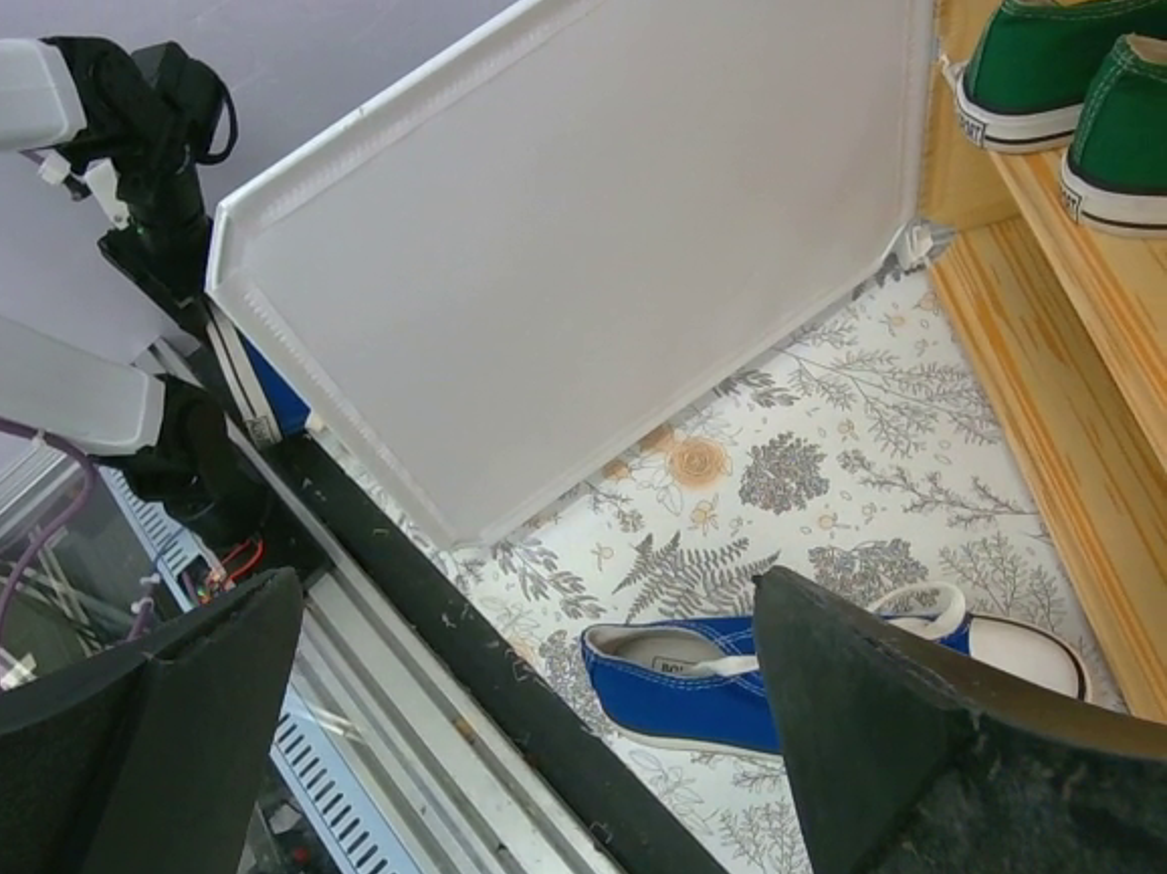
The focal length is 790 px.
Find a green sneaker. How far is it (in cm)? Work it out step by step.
Position in the image: (1115, 166)
Edge pixels: (1114, 49), (1114, 233)
Apparent size = 233 - 49 = 184 px
Actual size ≈ 7.8 cm
Depth = focal length * actual size / apparent size = 790 * 7.8 / 184 = 33.5 cm
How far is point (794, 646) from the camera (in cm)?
12.4
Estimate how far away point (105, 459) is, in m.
0.523
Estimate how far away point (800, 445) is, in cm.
53.5
